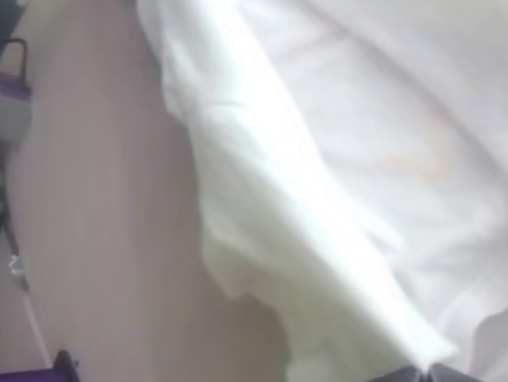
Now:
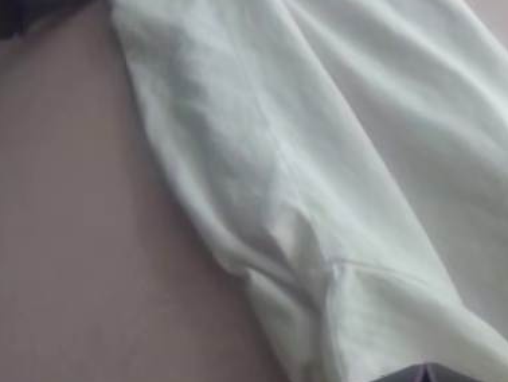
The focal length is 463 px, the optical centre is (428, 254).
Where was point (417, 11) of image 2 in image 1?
out of view
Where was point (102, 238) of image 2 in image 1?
[156, 133]
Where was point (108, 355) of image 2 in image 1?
[165, 222]
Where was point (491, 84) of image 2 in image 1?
out of view
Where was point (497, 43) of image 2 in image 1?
out of view
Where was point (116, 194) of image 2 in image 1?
[163, 97]
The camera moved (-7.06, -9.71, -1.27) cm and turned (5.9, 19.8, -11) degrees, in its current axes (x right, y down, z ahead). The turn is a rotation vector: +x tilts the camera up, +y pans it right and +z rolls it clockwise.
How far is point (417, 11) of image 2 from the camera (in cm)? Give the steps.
Match in image 1: out of view, so can't triangulate
Depth by eye ≈ 26.1 cm
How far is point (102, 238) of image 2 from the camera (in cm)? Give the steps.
Match in image 1: (156, 133)
Lens distortion: too large to triangulate
Depth by eye ≈ 22.5 cm
